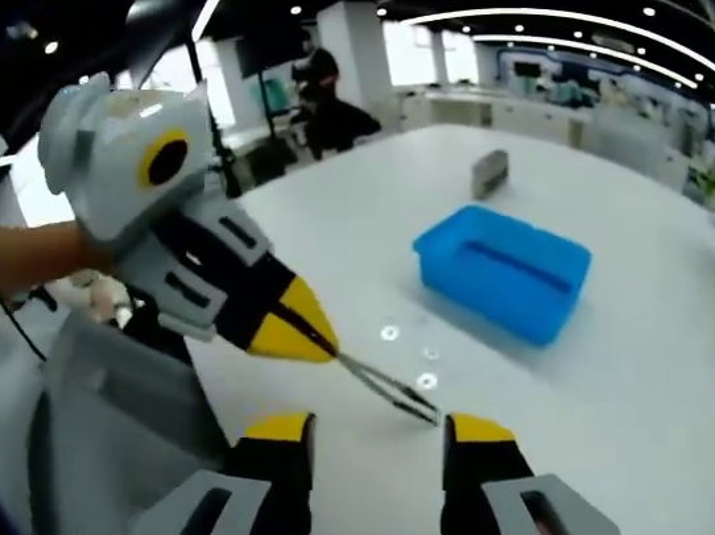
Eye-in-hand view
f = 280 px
more distant: pixel <193, 302> or pixel <207, 370> ... pixel <207, 370>
pixel <343, 92> depth (centimetres) ... 335
camera depth of pixel <512, 117> (centimetres) ... 200
distance pixel <343, 92> to pixel <530, 239> (centimetres) ... 393
lens-to-pixel <430, 87> distance (centimetres) ... 440
depth at pixel <530, 239> (centimetres) ... 28
pixel <255, 392> distance from pixel <512, 117> (centimetres) ... 275
